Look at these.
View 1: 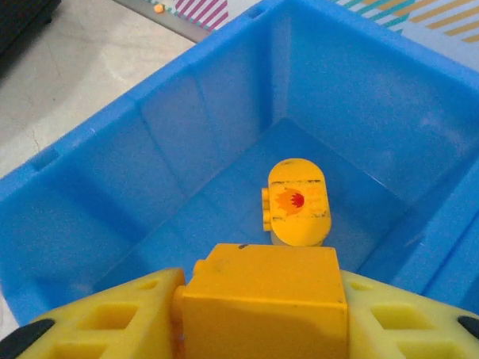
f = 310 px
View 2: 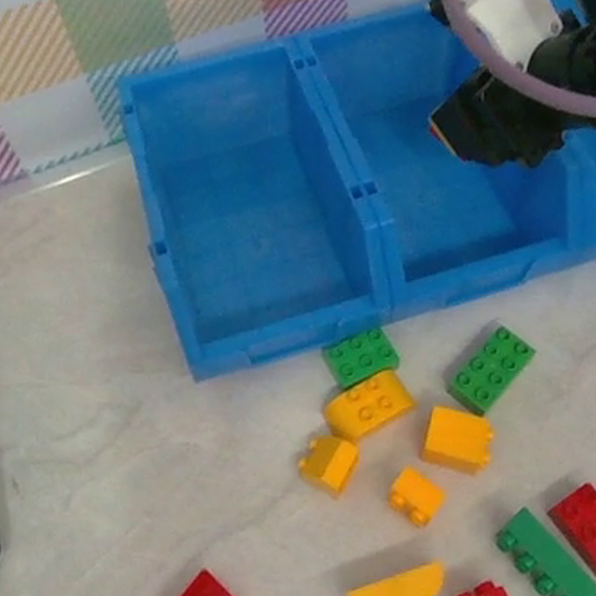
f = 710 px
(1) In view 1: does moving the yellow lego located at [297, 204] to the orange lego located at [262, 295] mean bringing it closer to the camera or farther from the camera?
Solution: closer
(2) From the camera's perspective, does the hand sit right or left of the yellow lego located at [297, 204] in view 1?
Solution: left
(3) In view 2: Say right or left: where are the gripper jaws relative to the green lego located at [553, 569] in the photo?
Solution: left
